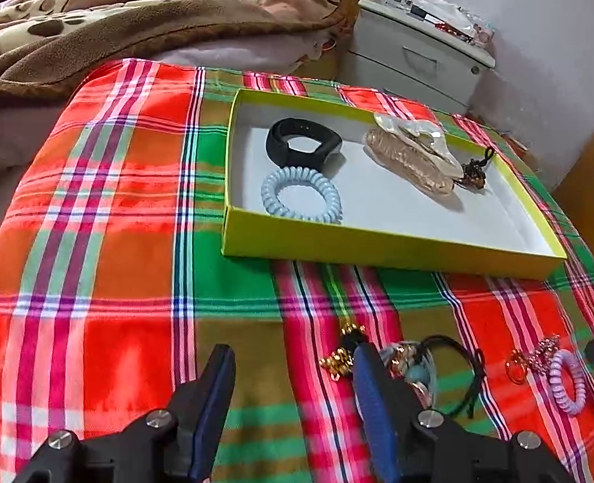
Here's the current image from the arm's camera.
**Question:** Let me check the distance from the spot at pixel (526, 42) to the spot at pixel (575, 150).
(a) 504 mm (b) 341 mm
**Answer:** a

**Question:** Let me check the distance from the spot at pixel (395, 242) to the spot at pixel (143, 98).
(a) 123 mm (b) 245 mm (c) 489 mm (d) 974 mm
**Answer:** b

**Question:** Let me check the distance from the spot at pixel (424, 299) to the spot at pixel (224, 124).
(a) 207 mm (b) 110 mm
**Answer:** a

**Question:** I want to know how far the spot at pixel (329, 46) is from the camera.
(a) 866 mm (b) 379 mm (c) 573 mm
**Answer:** a

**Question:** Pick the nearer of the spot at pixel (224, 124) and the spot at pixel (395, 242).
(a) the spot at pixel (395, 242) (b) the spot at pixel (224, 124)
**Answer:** a

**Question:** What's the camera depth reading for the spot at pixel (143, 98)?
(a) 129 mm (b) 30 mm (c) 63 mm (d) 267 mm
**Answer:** d

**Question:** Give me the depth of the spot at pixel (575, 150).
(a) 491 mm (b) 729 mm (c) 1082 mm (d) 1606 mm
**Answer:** c

